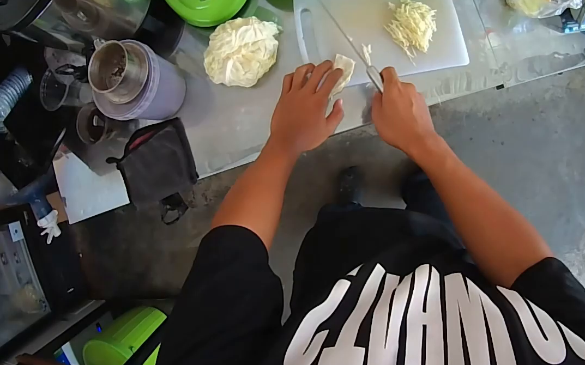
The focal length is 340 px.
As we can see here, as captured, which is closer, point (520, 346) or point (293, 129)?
point (520, 346)

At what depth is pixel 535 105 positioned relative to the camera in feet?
3.931

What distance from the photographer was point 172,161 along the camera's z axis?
0.590 meters

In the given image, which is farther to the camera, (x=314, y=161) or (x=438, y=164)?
(x=314, y=161)

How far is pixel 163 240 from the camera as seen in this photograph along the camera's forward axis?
5.031ft

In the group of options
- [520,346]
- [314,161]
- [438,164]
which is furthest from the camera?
[314,161]

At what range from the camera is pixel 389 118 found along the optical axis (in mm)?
445

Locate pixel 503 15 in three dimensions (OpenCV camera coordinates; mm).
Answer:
(424, -345, 524)

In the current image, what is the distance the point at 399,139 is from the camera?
0.436 m

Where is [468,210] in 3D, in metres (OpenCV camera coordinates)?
(0.208, 0.037, 0.361)

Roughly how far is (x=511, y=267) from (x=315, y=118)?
0.372 m

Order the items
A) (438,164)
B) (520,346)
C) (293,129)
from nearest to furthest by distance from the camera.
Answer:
1. (520,346)
2. (438,164)
3. (293,129)

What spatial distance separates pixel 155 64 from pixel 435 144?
0.426m

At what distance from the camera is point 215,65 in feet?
1.751

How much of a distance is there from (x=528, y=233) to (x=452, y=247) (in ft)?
0.395

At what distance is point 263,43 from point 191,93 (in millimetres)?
194

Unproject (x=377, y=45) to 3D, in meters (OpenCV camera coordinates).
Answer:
(0.145, -0.243, 0.543)

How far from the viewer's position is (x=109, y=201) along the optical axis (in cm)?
63.0

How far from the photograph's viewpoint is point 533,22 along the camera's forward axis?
1.785 ft

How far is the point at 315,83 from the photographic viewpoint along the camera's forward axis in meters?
0.532

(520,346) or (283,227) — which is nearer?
(520,346)

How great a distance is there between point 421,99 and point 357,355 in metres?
0.362

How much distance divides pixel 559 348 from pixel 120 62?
0.635 meters
